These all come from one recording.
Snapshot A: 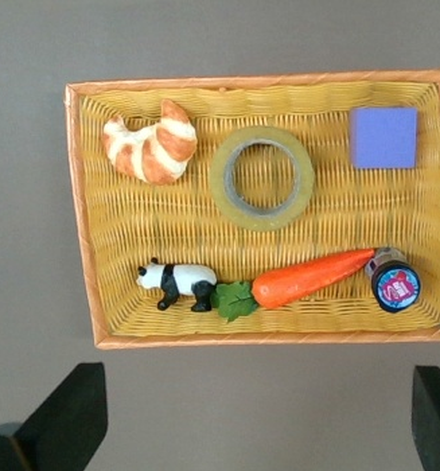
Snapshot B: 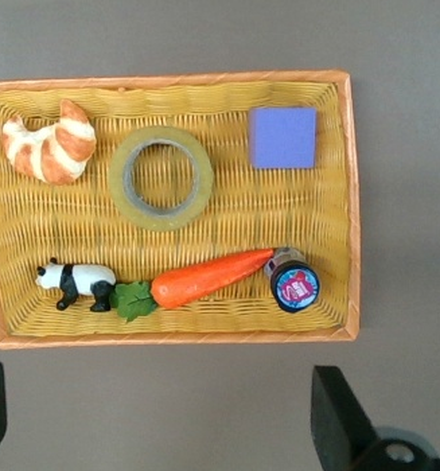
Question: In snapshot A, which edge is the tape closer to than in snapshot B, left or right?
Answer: right

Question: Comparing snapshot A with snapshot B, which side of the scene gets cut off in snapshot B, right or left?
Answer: left

